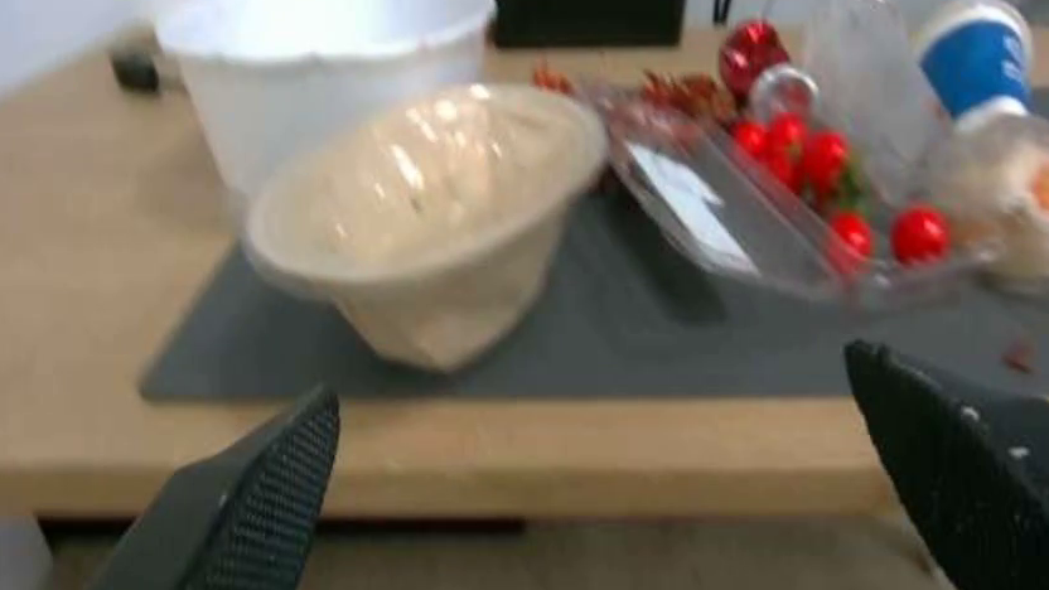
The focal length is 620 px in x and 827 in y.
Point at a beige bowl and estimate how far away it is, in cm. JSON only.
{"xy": [425, 218], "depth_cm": 33.4}
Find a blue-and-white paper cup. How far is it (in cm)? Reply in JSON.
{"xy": [976, 44], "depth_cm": 42.6}
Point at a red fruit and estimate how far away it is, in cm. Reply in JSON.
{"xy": [922, 227], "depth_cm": 33.3}
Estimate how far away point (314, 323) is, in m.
0.31
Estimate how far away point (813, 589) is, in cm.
107.4
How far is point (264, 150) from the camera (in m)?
0.35
